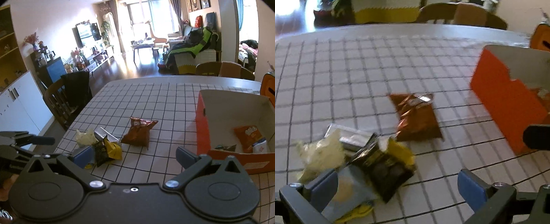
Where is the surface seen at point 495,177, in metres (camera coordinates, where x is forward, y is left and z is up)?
(0.338, -0.139, -0.107)

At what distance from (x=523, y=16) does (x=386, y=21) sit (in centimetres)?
130.2

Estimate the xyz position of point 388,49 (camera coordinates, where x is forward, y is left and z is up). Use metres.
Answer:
(0.566, 0.062, 0.164)

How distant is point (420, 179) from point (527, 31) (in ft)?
4.124

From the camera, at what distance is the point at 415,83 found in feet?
1.574

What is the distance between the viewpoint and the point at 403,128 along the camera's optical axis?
0.341 meters

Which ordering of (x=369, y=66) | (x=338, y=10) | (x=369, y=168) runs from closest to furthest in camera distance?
(x=369, y=168), (x=369, y=66), (x=338, y=10)

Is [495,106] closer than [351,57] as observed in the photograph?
Yes

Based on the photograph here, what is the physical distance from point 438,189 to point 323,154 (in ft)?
0.556

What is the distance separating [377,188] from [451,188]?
114mm

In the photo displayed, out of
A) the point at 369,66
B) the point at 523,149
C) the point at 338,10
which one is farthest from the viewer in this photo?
the point at 338,10

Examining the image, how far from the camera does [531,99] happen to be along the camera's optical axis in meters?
0.335

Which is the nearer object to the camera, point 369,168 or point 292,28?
point 369,168

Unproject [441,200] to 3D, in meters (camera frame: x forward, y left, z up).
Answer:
(0.296, -0.043, -0.126)

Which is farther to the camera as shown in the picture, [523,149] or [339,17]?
[339,17]

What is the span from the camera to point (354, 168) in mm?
277

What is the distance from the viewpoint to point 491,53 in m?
0.419

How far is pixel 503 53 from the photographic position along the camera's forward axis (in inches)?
18.57

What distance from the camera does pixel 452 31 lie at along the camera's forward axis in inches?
28.77

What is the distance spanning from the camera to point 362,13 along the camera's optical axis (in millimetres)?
1902

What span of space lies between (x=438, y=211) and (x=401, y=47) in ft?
1.434

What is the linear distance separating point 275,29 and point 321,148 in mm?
2722

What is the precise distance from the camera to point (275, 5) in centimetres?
276.5
